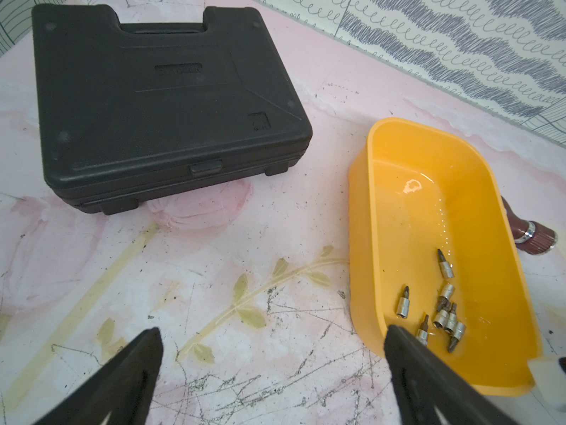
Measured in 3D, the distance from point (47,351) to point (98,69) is 21.9 centimeters.
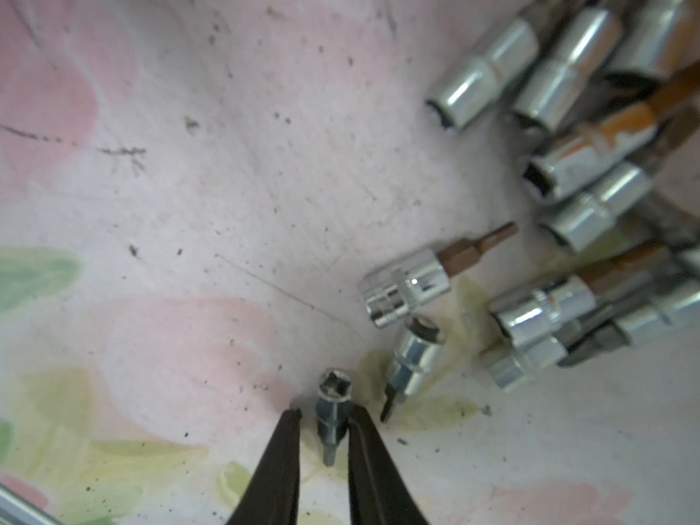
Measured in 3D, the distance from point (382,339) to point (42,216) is 9.7 centimeters.
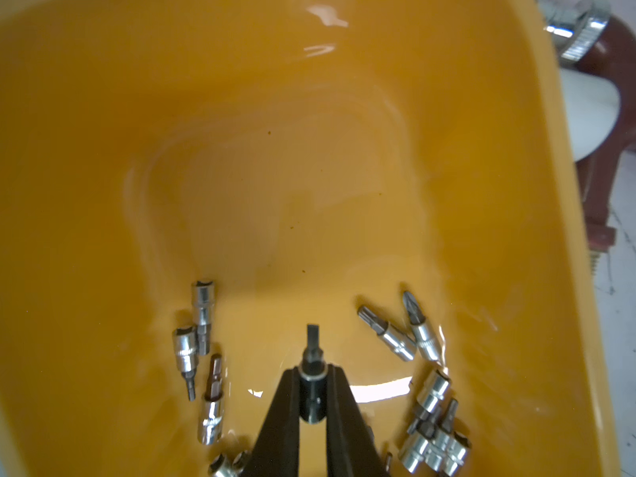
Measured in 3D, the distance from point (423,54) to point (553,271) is 7.6 centimeters.
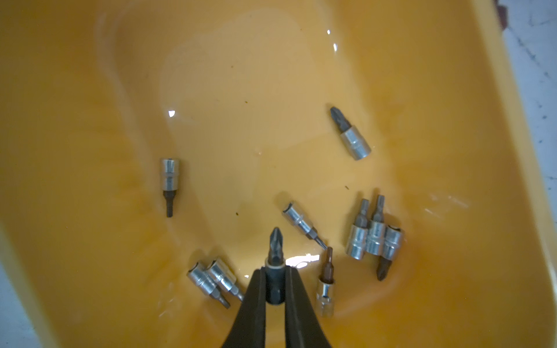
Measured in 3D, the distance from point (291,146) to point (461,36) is 8.1 centimeters.
